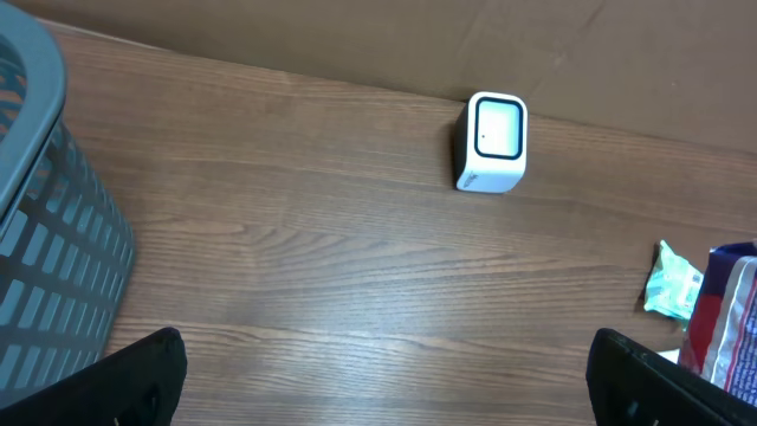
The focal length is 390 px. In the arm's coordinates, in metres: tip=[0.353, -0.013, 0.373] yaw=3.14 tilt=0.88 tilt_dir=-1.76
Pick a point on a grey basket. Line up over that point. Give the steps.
Grey basket: at (66, 243)
Going straight down, the gripper lands at: (304, 371)
Error right in the image ≈ -0.193 m
Error up in the image ≈ 0.085 m
Image right, in the arm's axes = (cos(yaw), sin(yaw)) = (cos(3.14), sin(3.14)) = (-1.000, 0.002)
Image up, in the arm's axes = (-sin(yaw), cos(yaw)) = (-0.002, -1.000)
Move = error right × image right + error up × image up = -0.193 × (-1.000, 0.002) + 0.085 × (-0.002, -1.000) = (0.193, -0.085) m
New position = tip + move = (0.353, -0.013) + (0.193, -0.085) = (0.546, -0.098) m
Length of the move = √(0.193² + (-0.085)²) = 0.211 m
Lined up before the move (within 0.02 m)? 0.211 ≥ 0.02, so no
